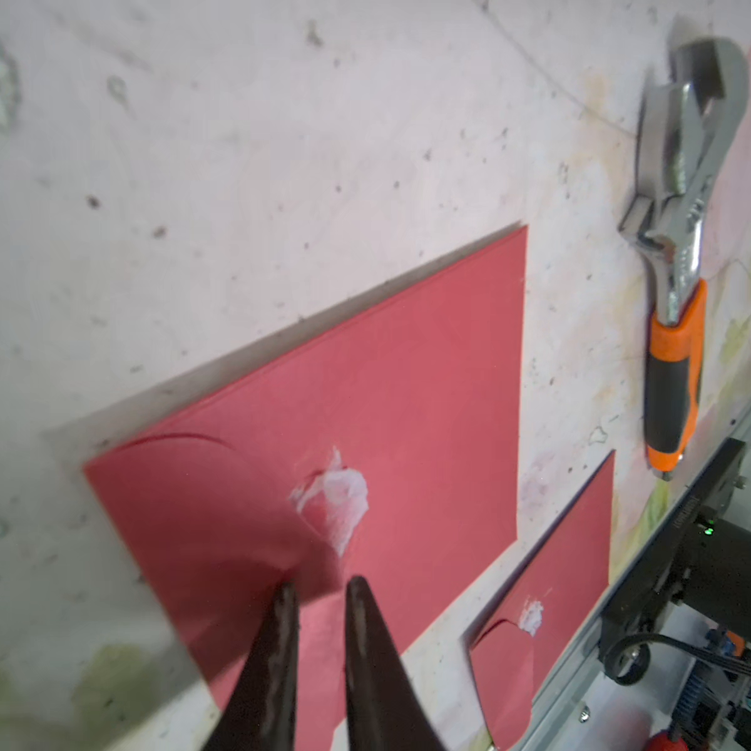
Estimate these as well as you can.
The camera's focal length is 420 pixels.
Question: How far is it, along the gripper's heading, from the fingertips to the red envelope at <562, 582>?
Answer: 7.3 centimetres

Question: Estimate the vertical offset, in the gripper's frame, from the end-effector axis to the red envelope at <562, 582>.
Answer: down: 8.9 centimetres

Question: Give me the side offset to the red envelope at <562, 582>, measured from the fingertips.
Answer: right: 11.5 centimetres

